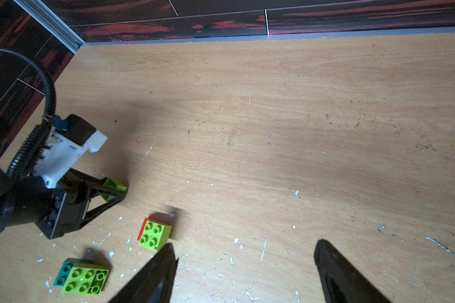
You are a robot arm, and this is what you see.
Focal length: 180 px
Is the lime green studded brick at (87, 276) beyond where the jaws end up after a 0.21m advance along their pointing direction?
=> no
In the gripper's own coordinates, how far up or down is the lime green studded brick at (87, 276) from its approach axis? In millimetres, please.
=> 192 down
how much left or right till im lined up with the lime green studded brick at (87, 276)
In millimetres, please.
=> 238 left
